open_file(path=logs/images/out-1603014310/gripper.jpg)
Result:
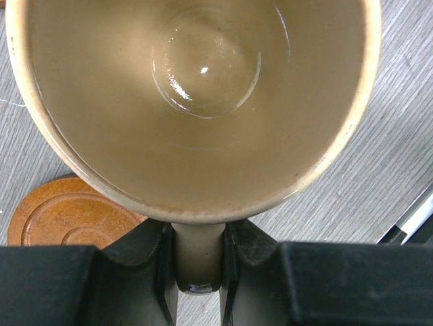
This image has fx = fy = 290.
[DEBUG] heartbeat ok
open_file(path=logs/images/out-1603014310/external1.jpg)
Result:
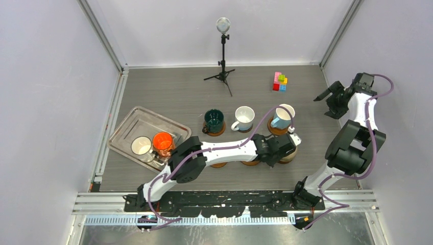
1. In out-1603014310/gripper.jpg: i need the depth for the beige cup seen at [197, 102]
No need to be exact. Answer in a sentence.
I'd estimate 14 cm.
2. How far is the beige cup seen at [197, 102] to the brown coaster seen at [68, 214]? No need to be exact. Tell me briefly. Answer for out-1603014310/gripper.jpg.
approx 11 cm
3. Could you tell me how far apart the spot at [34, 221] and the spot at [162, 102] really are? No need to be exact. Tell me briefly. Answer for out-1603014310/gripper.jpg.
About 12 cm apart.
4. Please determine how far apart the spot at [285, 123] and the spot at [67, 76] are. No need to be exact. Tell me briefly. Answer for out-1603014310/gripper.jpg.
Somewhere around 7 cm.
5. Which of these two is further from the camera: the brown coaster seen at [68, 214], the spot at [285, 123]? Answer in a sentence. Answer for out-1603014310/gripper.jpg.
It would be the brown coaster seen at [68, 214].
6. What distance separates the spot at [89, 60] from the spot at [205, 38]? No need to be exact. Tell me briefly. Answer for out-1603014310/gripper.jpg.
Approximately 6 cm.
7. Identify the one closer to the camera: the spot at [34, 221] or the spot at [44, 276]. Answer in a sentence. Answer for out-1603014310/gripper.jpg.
The spot at [44, 276] is nearer the lens.
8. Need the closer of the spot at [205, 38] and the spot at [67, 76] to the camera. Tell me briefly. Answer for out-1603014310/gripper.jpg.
the spot at [67, 76]
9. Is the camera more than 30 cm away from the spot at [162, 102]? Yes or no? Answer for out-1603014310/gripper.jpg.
No.
